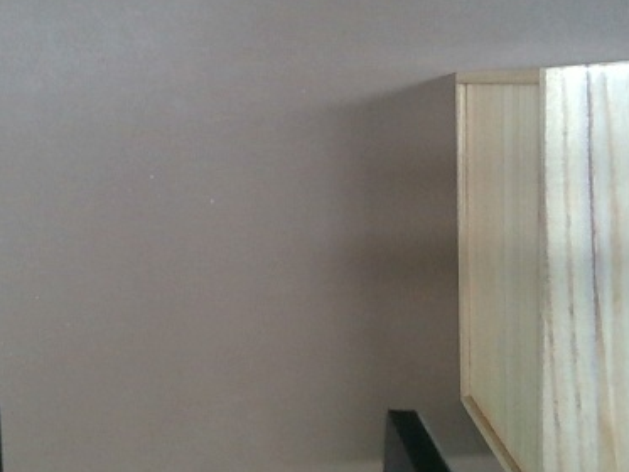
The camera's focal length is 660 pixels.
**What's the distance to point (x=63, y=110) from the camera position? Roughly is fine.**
626 mm.

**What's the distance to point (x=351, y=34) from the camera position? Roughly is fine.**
635 mm.

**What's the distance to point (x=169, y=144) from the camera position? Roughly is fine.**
643 mm.

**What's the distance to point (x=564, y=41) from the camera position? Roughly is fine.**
655 mm.

